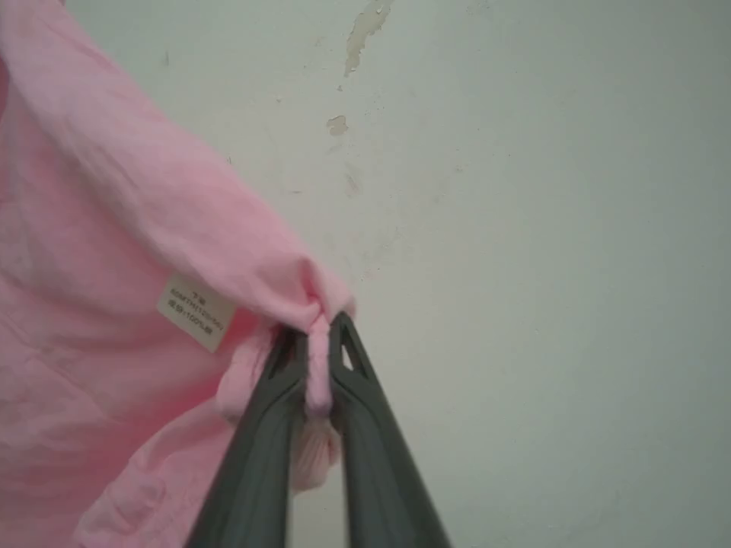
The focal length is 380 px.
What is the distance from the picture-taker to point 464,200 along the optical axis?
313 mm

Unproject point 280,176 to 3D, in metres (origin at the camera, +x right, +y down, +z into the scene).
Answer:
(-0.076, -0.088, 0.328)

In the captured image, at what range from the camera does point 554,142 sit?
0.30 metres

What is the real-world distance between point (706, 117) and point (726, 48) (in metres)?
0.05

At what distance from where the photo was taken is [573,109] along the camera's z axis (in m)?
0.30

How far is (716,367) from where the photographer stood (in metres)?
0.29

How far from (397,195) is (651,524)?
281 millimetres

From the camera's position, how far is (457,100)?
1.044 ft

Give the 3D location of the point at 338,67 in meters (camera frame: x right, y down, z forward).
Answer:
(-0.024, -0.186, 0.332)

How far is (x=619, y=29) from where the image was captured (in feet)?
1.00

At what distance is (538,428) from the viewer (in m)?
0.26

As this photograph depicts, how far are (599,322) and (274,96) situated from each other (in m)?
0.32

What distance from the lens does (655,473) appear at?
25.2cm

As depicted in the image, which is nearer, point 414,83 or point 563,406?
point 563,406

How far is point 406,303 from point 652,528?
0.21 m

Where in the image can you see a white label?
(194, 312)

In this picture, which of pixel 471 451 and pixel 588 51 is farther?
pixel 588 51
